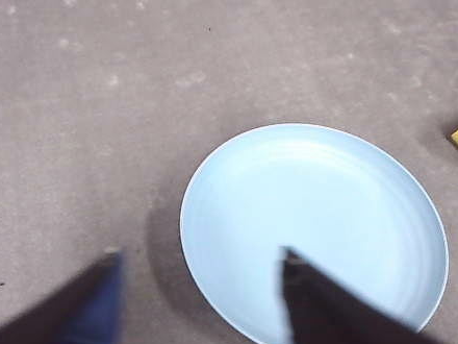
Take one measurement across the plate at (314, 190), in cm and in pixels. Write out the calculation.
Actual size ≈ 20.3 cm
Edges: (187, 262), (434, 207)
Size in the image = √((434 - 187)² + (262 - 207)²) = 253 px
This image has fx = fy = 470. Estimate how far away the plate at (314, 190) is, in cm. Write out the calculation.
Distance = focal length · actual size / size in the image = 470 · 20.3 / 253 = 37.7 cm
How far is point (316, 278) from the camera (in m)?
0.109
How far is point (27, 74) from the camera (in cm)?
48.5
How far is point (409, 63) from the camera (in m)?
0.514
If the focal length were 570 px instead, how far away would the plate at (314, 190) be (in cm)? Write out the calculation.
Distance = focal length · actual size / size in the image = 570 · 20.3 / 253 = 45.7 cm
